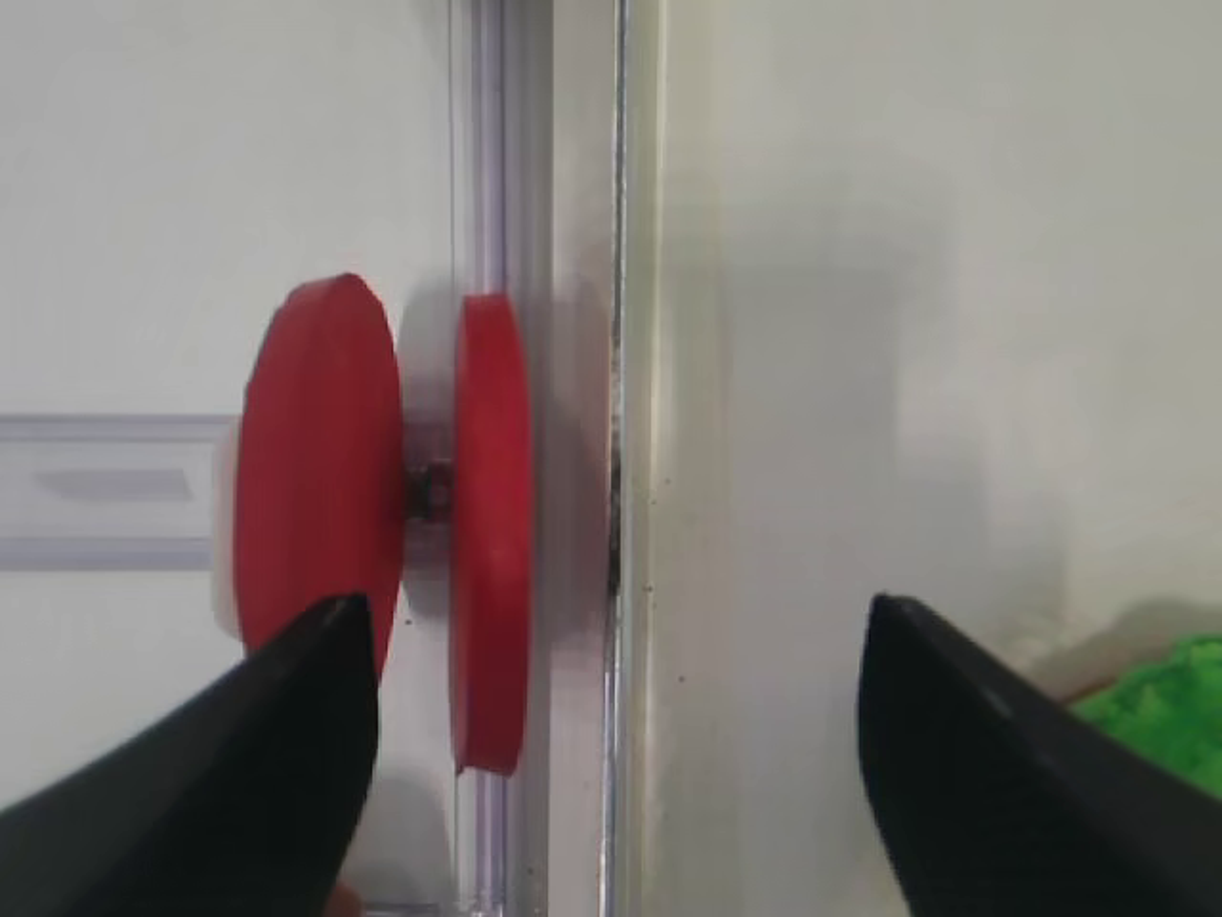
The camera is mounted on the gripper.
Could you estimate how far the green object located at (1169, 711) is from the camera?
Estimated at 19.7 cm.
